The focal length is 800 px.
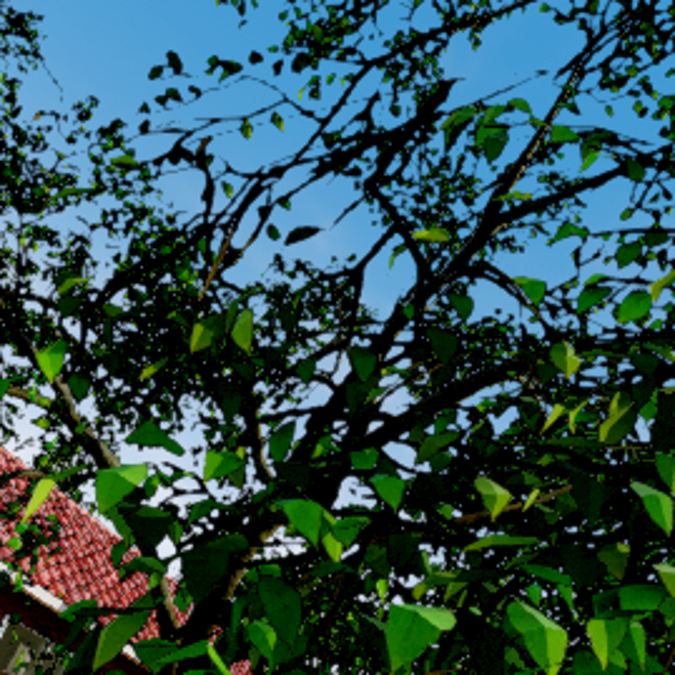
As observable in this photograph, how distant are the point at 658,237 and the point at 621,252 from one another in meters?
0.26

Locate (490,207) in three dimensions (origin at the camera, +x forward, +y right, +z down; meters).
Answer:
(9.37, 1.64, -1.45)

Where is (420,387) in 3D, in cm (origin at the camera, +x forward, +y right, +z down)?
(1550, 145, 98)

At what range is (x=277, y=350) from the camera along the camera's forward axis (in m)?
2.25

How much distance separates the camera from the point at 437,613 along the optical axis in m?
1.06

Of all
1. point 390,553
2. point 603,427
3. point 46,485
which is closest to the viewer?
point 46,485

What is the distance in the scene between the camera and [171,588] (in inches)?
1019

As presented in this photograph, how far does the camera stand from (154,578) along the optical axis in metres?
1.44

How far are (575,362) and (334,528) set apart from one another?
106 cm

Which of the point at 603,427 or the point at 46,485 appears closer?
the point at 46,485

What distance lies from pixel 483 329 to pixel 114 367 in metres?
12.2

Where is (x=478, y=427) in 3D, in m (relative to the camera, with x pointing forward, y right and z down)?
(2.94, 0.48, 0.33)

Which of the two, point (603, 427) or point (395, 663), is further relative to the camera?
point (603, 427)

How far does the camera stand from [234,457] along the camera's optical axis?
4.51 ft

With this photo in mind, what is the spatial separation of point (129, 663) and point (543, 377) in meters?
19.4

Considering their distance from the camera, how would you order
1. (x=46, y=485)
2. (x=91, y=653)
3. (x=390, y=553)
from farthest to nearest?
(x=390, y=553) > (x=46, y=485) > (x=91, y=653)

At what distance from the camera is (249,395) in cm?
1275

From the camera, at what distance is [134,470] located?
47.6 inches

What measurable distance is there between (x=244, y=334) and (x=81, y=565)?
66.0ft

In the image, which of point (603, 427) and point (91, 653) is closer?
point (91, 653)

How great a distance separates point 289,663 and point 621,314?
1.79 meters

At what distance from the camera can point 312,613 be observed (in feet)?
25.2

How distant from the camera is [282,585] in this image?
49.4 inches
